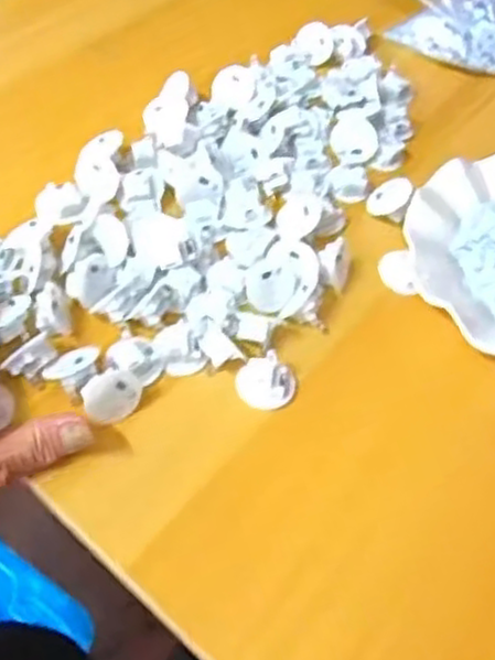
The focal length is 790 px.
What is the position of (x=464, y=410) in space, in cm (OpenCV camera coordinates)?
(12.3, 4.5, 46.9)

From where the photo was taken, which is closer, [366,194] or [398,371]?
[398,371]

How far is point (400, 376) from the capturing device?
1.580 feet

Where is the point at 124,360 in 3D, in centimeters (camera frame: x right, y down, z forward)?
(-6.9, 1.7, 44.0)

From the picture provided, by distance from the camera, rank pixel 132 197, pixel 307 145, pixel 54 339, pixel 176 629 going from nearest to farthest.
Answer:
pixel 176 629, pixel 54 339, pixel 132 197, pixel 307 145

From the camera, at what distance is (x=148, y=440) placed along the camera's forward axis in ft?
1.413

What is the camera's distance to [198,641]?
379mm

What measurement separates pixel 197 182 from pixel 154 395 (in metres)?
0.156

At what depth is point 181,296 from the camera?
1.562 feet

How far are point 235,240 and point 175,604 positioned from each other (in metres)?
0.226

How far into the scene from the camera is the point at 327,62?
63.1 cm

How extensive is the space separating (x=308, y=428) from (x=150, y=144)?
0.228m

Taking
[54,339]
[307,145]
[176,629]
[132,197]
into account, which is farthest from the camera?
[307,145]

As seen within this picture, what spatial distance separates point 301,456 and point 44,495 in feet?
0.449

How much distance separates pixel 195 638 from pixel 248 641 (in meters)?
0.025

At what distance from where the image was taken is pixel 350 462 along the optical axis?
1.440 feet

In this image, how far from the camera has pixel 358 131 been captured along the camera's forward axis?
57.4 centimetres

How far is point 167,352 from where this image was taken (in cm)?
44.9

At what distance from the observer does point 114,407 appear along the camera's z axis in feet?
1.377

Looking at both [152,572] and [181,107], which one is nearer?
[152,572]

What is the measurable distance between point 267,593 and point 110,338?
0.543 ft

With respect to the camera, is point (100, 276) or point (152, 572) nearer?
point (152, 572)

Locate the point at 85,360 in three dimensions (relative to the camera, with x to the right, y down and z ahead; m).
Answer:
(-0.089, 0.017, 0.427)
